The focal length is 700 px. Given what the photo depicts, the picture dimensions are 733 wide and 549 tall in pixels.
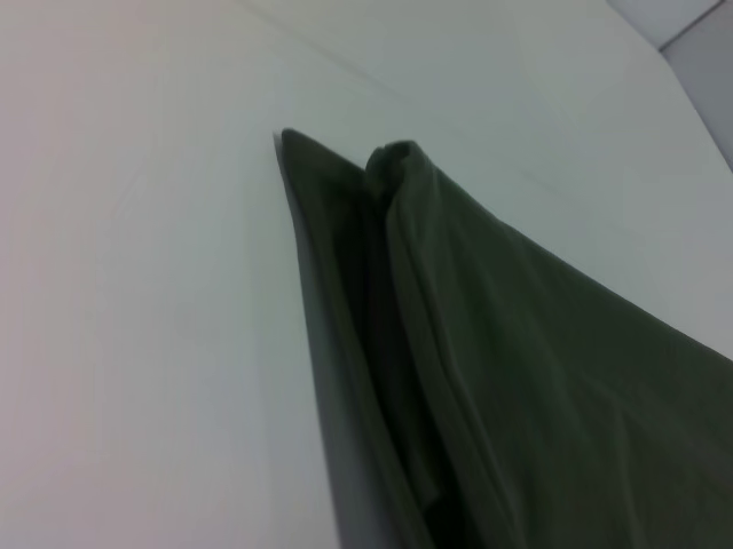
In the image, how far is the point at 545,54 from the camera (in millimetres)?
653

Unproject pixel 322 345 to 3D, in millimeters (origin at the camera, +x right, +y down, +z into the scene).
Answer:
(-13, 23, 241)

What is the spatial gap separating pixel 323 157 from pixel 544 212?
19.8 centimetres

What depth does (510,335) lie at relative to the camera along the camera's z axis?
1.056 feet

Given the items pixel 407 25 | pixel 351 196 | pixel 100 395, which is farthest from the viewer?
pixel 407 25

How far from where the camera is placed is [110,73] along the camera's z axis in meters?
0.245

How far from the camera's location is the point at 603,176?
1.870 feet

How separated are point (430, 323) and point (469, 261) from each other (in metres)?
0.071

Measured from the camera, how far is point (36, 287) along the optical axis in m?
0.182

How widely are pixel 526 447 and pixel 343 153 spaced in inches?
5.92

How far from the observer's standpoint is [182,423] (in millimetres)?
189

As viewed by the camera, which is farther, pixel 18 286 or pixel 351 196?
pixel 351 196

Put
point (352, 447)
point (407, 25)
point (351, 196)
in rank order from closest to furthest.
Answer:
1. point (352, 447)
2. point (351, 196)
3. point (407, 25)

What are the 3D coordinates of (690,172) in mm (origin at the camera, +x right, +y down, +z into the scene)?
(379, -123, 806)

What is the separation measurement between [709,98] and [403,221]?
94.1 centimetres

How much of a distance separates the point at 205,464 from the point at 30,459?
4.4cm

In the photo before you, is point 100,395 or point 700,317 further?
point 700,317

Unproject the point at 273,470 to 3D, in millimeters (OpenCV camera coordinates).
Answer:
(-24, 55, 200)

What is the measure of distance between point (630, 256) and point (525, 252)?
0.165m

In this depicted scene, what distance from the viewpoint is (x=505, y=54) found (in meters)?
0.570

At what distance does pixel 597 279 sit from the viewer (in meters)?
0.441

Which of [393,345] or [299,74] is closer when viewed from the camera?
[393,345]

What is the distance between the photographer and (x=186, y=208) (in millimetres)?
233
